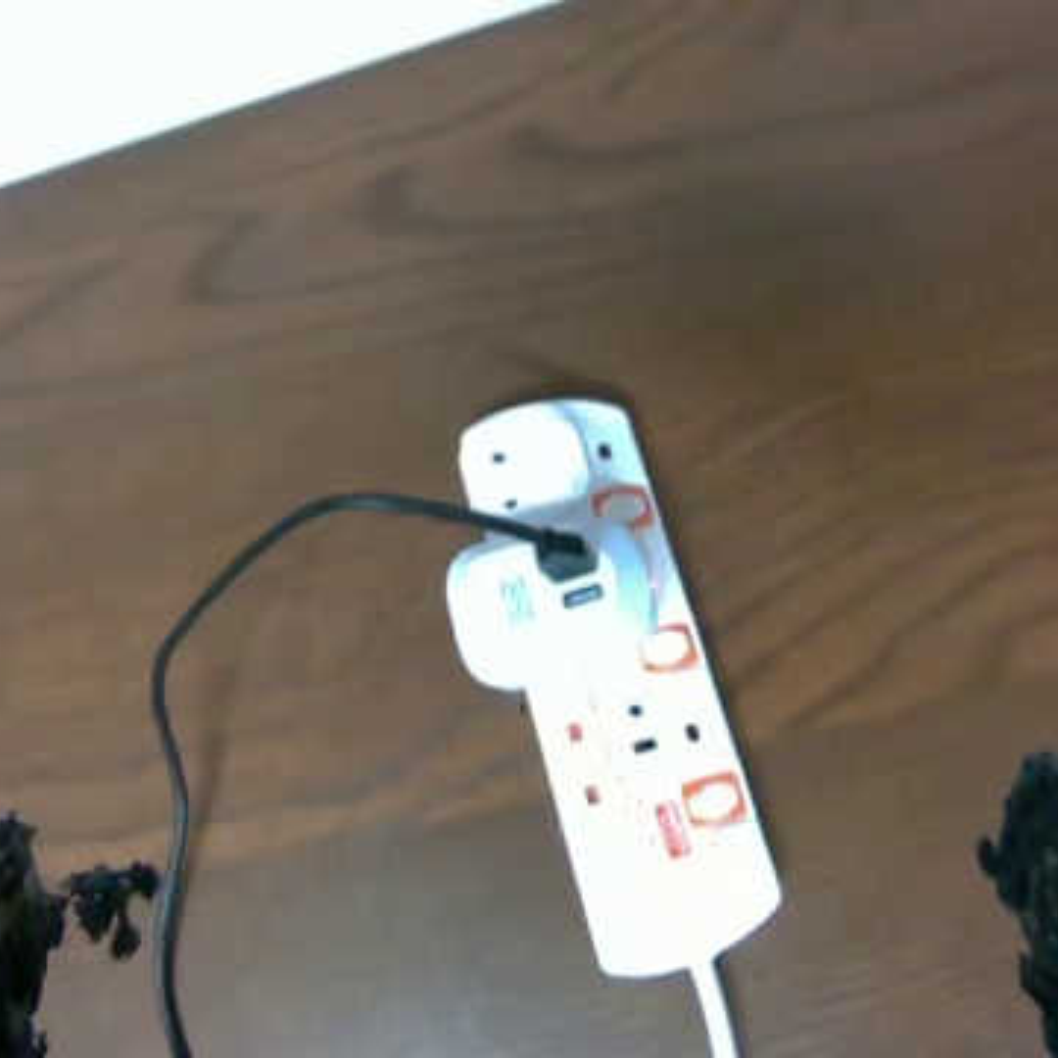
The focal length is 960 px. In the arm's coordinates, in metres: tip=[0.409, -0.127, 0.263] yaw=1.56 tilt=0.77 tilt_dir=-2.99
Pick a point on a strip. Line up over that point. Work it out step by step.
Strip: at (642, 747)
Going straight down, the gripper lands at: (602, 854)
Offset right in the picture ≈ 0.015 m
Offset up in the picture ≈ 0.036 m
Picture right, in the arm's axes = (cos(yaw), sin(yaw)) = (cos(1.56), sin(1.56)) = (0.011, 1.000)
Picture up, in the arm's axes = (-sin(yaw), cos(yaw)) = (-1.000, 0.011)
Move = offset right * picture right + offset up * picture up = 0.015 * (0.011, 1.000) + 0.036 * (-1.000, 0.011) = (-0.036, 0.015) m
Target = tip + move = (0.409, -0.127) + (-0.036, 0.015) = (0.373, -0.112) m
Length of the move = sqrt((-0.036)^2 + 0.015^2) = 0.039 m
Lined up before the move (within 0.02 m)? 0.039 >= 0.02, so no
